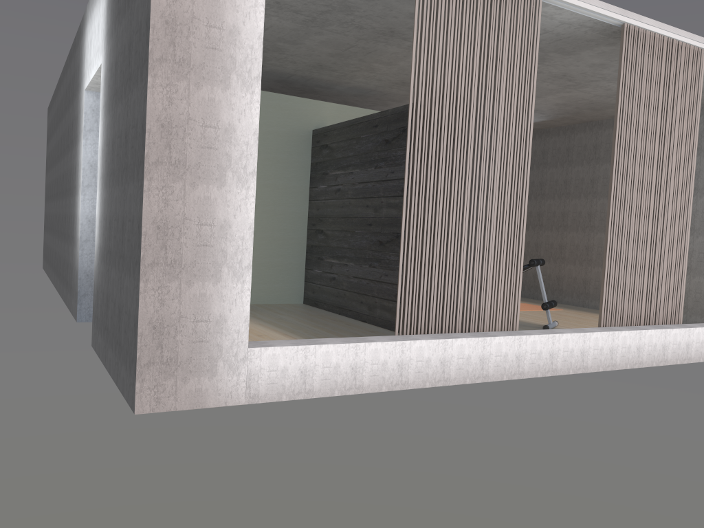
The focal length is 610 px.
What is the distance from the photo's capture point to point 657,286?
5.39m

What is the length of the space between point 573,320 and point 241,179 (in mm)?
5553

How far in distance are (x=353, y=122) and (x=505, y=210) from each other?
2.70m

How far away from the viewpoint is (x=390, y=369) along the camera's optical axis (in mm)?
3776

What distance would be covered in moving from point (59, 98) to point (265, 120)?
3218 mm

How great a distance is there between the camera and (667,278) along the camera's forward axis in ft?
17.8

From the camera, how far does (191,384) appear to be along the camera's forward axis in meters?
3.16

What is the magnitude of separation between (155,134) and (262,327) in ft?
9.50

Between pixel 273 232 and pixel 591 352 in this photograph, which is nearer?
pixel 591 352

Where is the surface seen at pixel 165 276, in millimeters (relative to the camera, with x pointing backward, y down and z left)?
(-3054, 60, 935)

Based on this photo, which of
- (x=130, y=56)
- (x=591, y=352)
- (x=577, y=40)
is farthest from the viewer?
(x=577, y=40)

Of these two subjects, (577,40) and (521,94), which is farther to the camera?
(577,40)

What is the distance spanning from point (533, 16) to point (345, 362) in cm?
285

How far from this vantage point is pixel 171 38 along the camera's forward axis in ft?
9.80

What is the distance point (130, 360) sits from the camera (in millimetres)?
3170

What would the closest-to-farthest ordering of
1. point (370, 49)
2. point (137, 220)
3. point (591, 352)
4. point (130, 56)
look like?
point (137, 220) < point (130, 56) < point (591, 352) < point (370, 49)

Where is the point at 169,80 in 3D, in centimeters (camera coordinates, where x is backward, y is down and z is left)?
(-300, -90, 90)

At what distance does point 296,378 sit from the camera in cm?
346

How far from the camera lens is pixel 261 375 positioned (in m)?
3.36

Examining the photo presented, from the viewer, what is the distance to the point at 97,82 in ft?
16.9

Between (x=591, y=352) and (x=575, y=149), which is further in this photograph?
(x=575, y=149)

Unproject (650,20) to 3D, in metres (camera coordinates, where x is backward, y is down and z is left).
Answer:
(-5.01, -2.00, -2.45)

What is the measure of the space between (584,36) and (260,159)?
3.70 metres
